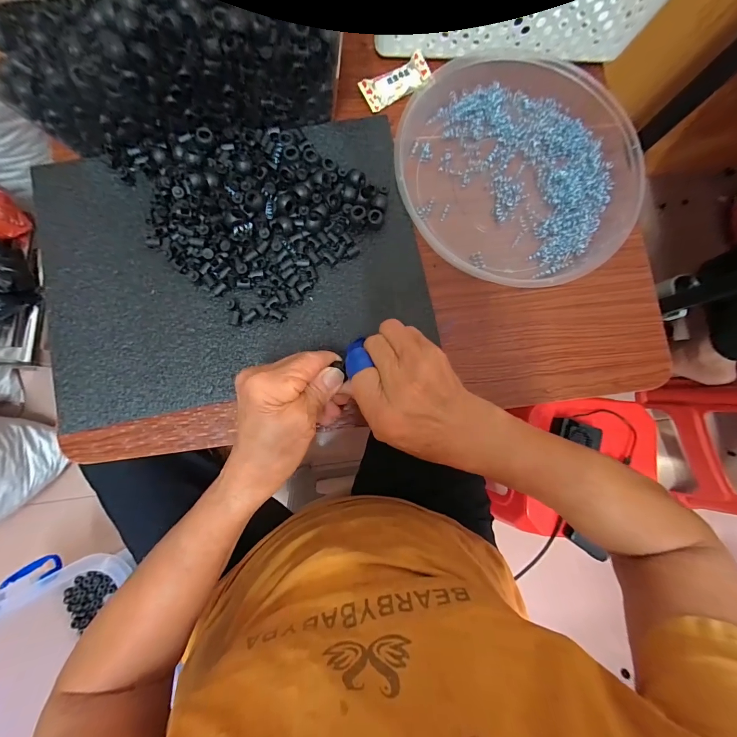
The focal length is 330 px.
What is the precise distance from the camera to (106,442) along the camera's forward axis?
28.8 centimetres

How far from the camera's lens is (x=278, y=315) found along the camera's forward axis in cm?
29.7

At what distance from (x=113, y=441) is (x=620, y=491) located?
416 mm

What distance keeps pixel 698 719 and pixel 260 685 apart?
0.236 m

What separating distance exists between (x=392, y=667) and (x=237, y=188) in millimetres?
381

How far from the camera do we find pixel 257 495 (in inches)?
8.75

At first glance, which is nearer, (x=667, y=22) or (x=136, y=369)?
(x=136, y=369)

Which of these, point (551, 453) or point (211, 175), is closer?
point (551, 453)

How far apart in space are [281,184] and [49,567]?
0.688m

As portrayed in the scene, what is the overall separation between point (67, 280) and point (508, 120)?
45.1 cm

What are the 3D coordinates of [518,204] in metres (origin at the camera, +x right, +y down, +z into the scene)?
(0.152, -0.165, 0.335)

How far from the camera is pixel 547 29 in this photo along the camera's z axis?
0.327m

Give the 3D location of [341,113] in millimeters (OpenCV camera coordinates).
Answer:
(-27, -262, 341)

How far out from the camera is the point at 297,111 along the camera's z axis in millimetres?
319

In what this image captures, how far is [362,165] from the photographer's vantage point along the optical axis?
0.325 m

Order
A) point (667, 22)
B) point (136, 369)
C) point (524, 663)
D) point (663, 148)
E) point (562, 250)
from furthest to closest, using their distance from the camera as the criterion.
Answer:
point (663, 148), point (667, 22), point (562, 250), point (136, 369), point (524, 663)

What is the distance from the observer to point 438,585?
0.861 ft

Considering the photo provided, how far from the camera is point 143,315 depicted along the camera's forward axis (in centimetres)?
29.4

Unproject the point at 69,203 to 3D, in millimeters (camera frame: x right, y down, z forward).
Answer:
(-271, -150, 302)

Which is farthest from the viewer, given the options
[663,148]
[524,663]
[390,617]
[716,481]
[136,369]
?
[663,148]

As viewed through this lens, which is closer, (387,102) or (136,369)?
(136,369)

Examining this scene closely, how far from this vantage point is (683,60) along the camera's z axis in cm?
58.2

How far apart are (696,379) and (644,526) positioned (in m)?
0.736
